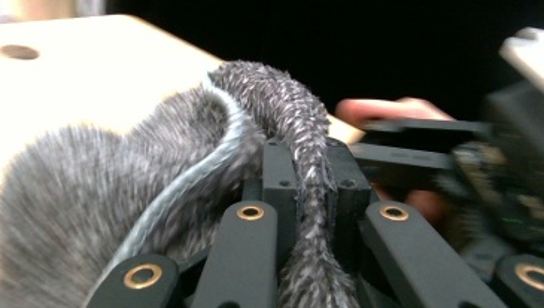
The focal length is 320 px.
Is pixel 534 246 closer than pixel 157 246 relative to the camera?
No

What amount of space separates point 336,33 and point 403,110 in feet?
2.889

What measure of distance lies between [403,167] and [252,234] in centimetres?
11.1

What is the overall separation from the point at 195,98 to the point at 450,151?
0.418ft

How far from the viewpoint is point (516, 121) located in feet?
0.366

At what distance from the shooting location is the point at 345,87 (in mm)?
1015

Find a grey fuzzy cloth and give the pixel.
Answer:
(178, 173)

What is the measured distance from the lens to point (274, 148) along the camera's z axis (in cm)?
10.1

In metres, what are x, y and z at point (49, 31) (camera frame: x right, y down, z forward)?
(-0.328, -0.181, 0.473)

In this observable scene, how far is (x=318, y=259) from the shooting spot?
7.6 centimetres

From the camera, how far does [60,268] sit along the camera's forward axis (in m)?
0.103

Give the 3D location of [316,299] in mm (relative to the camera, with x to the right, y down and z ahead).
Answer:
(10, 32, 70)

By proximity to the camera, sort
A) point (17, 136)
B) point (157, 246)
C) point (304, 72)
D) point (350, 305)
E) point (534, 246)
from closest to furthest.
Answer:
point (350, 305), point (157, 246), point (534, 246), point (17, 136), point (304, 72)

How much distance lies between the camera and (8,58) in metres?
0.387

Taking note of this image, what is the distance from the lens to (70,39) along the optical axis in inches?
18.65

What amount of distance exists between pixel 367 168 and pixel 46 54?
0.452m

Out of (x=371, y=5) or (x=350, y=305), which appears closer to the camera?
(x=350, y=305)

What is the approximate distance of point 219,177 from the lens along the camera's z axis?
99 mm
